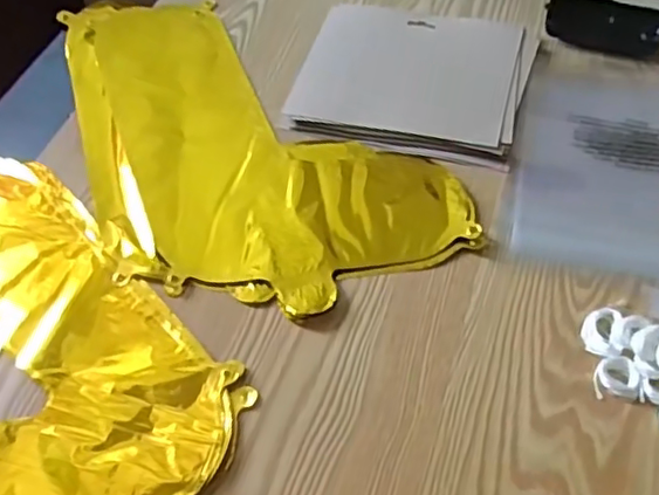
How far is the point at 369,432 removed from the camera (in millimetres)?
450

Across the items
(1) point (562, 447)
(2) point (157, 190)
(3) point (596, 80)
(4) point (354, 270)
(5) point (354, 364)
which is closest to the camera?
(1) point (562, 447)

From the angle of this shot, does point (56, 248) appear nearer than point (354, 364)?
No

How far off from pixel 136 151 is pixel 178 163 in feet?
0.133

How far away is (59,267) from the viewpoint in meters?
0.544

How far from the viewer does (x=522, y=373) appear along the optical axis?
472mm

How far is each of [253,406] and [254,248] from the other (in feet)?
0.446

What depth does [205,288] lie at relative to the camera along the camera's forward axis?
0.530m

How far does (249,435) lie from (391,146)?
0.296 m

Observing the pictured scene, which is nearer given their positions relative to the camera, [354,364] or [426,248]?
[354,364]

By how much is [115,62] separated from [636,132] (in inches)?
19.50

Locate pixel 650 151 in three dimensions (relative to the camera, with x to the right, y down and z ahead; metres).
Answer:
(0.275, -0.081, 0.605)

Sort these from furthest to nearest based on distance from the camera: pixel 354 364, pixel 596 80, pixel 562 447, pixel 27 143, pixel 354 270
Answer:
pixel 27 143 → pixel 596 80 → pixel 354 270 → pixel 354 364 → pixel 562 447

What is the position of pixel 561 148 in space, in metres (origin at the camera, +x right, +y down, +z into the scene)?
(0.201, -0.085, 0.611)

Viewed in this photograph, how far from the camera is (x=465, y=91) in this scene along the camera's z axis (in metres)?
0.657

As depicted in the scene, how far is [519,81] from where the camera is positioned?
0.660 m

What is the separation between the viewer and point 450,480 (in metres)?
0.427

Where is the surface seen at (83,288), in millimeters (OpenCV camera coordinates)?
(-191, 33, 529)

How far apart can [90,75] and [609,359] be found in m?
0.535

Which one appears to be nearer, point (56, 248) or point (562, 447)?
point (562, 447)

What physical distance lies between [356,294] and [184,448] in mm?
170

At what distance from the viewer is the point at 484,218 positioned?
562mm

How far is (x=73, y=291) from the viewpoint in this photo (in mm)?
529
